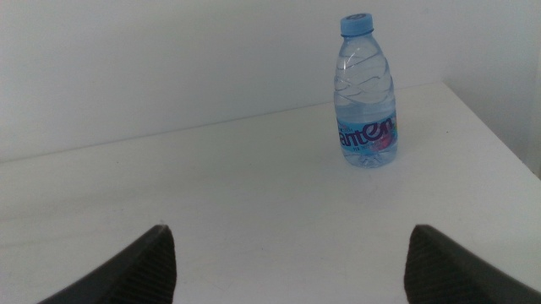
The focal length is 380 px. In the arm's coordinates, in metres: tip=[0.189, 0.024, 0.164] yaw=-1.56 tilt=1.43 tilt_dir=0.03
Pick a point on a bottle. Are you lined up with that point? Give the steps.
Bottle: pixel (365, 101)
Where the gripper would land, going straight down: below the picture
Error right in the picture ≈ 0.079 m
Error up in the picture ≈ 0.283 m
Picture right, in the arm's axes = (cos(yaw), sin(yaw)) = (cos(-1.56), sin(-1.56)) = (0.011, -1.000)
Picture up, in the arm's axes = (-sin(yaw), cos(yaw)) = (1.000, 0.011)
Move = error right × picture right + error up × picture up = 0.079 × (0.011, -1.000) + 0.283 × (1.000, 0.011) = (0.284, -0.076) m
Target = tip + move = (0.189, 0.024) + (0.284, -0.076) = (0.473, -0.052) m
Length of the move = √(0.284² + (-0.076)²) = 0.294 m
Lined up (within 0.02 m)? 0.294 ≥ 0.02, so no
